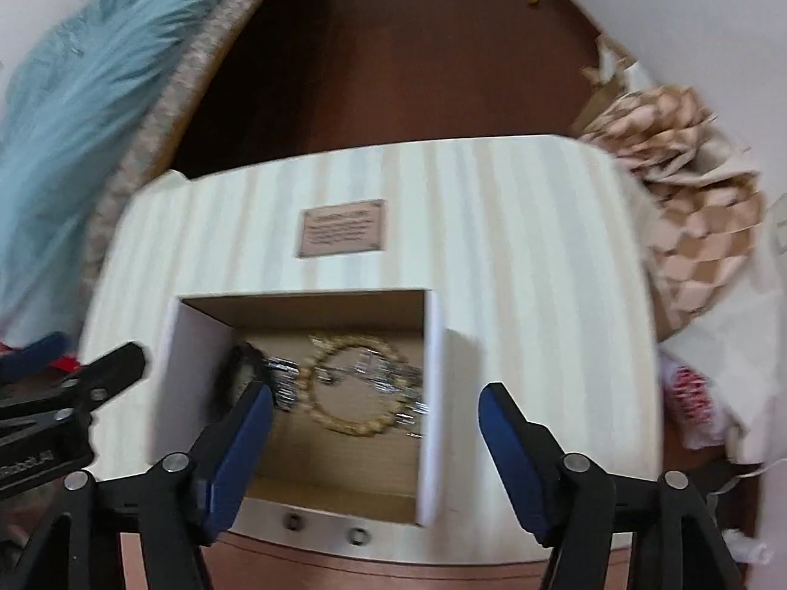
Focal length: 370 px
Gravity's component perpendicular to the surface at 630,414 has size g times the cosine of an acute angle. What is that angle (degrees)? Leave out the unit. 0
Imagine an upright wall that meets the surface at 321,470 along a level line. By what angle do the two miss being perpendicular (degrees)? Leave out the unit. 1
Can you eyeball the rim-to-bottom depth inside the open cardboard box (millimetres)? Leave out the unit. 70
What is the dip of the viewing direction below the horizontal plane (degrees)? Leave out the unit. 66
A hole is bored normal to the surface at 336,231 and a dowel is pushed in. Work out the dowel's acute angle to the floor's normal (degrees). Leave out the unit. 0
